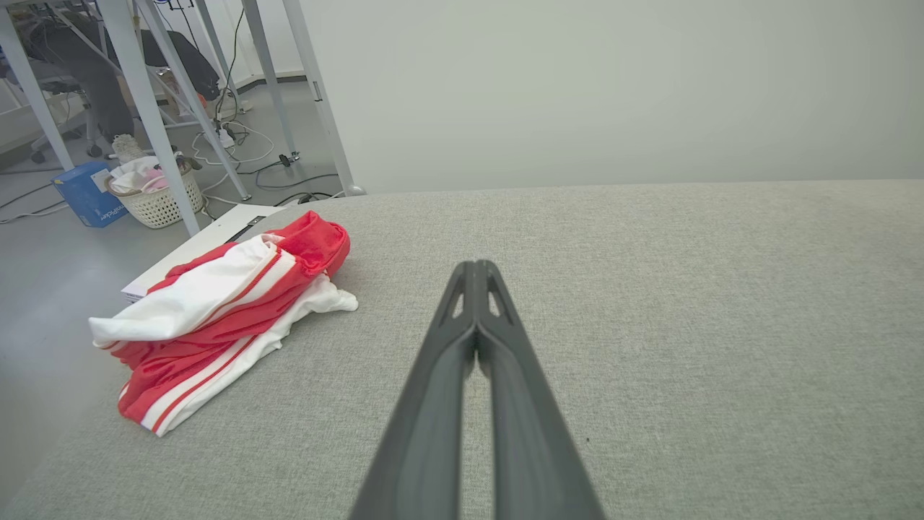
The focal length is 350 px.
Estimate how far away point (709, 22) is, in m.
0.49
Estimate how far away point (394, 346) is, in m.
0.27
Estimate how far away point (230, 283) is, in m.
0.24
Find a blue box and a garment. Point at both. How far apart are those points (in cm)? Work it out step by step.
Blue box: pixel (78, 183), depth ≈ 112.9 cm
Garment: pixel (213, 318), depth ≈ 24.2 cm
Offset across the image ≈ 116.1 cm
Depth offset = 112.9 − 24.2 = 88.7 cm
Distance = √(offset across the image² + depth offset²) = √(116.1² + 88.7²) = 146.1 cm
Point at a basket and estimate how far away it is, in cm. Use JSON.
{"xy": [152, 206], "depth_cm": 111.1}
